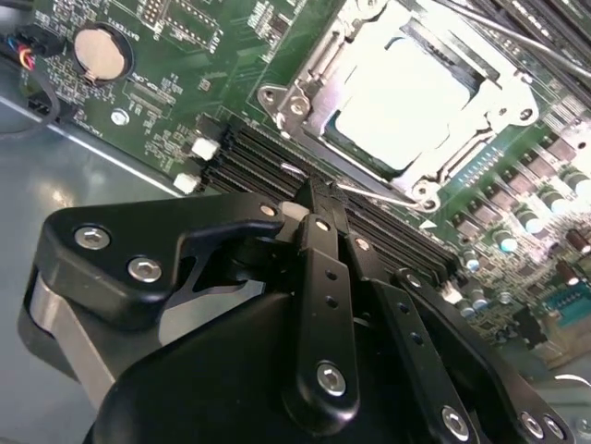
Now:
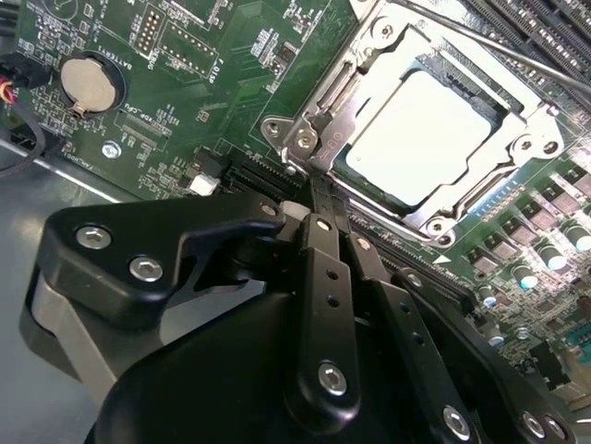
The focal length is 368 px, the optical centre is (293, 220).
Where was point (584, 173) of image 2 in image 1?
[558, 138]
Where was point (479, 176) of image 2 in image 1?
[460, 142]
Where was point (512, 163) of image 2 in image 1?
[490, 129]
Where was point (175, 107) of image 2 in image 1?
[179, 76]
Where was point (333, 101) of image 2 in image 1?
[324, 69]
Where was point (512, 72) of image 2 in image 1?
[489, 42]
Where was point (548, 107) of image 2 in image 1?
[523, 75]
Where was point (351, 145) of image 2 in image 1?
[340, 111]
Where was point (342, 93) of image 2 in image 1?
[331, 62]
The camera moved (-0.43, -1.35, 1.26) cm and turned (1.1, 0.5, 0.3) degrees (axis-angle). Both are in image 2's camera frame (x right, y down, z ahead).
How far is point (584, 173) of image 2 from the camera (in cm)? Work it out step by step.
In image 1: (558, 138)
Lens distortion: small
Without the rotation = (558, 138) rotated by (-1.1, -0.5, -0.3) degrees = (552, 145)
Disparity in x = 552 - 584 = -32 px
Pixels from centre = 552 - 293 = 259 px
Depth = (focal length * move right - pixels from centre * move ahead) / disparity = (368 * (-0.43) - 259 * 1.26) / (-32) = (-158.24 - 326.34) / (-32) = -484.58 / (-32) = 15.1 cm
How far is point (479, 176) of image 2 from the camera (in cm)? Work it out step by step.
In image 1: (460, 142)
Lens distortion: small
Without the rotation = (460, 142) rotated by (-1.1, -0.5, -0.3) degrees = (455, 149)
Disparity in y = 149 - 176 = -27 px
Pixels from centre = 149 - 220 = -71 px
Depth = (focal length * move down - pixels from centre * move ahead) / disparity = (368 * (-1.35) - (-71) * 1.26) / (-27) = (-496.8 - (-89.46)) / (-27) = -407.34 / (-27) = 15.1 cm
